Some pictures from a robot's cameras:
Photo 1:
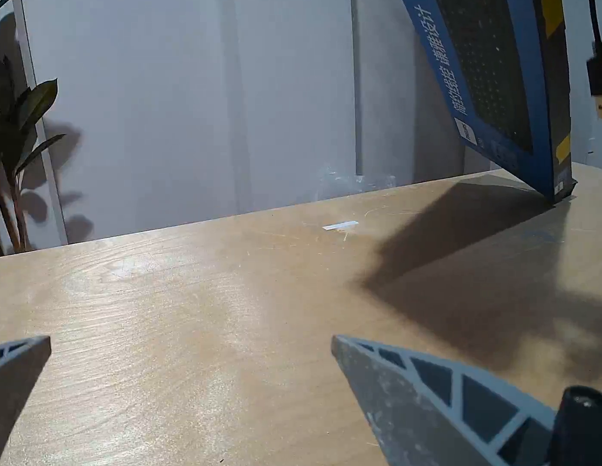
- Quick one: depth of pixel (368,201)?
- 0.597 meters
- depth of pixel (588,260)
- 0.411 meters
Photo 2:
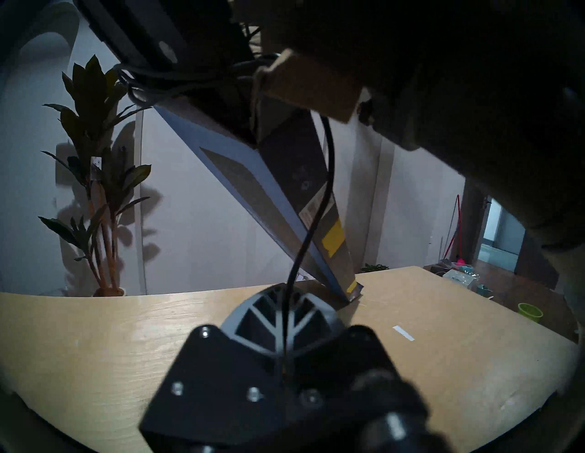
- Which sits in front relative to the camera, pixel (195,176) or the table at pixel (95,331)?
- The table at pixel (95,331)
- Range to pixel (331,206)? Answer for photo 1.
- 0.581 meters
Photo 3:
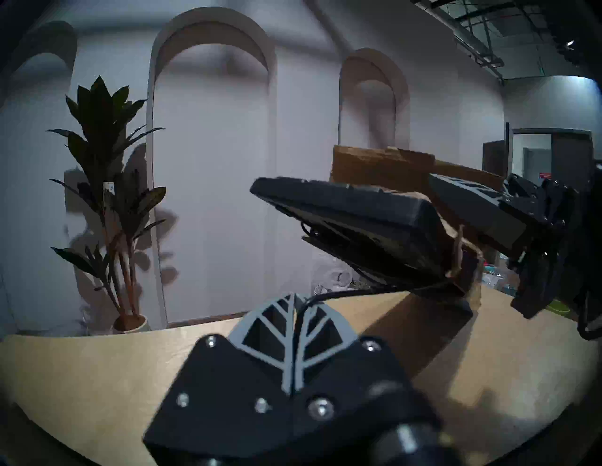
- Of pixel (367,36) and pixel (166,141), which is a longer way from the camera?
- Pixel (367,36)
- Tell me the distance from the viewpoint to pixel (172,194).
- 1.499 meters
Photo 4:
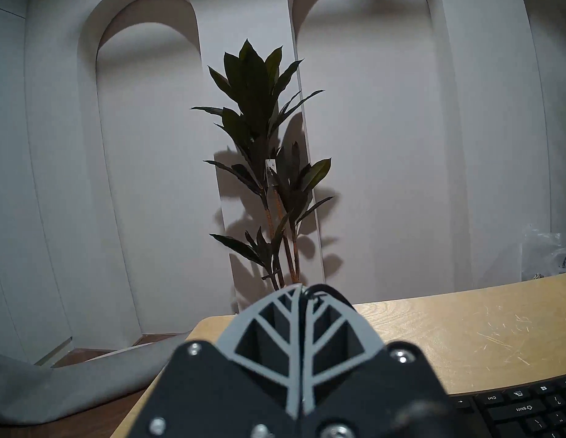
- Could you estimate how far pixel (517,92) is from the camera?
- 1.308 meters
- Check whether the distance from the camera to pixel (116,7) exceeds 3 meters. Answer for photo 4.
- Nope
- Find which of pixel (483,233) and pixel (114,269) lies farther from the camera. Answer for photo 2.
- Pixel (483,233)
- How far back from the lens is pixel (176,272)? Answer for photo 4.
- 1.966 meters
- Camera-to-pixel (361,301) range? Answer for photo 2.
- 0.478 meters
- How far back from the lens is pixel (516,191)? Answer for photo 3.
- 0.149 meters
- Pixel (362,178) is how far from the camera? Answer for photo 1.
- 1.717 meters
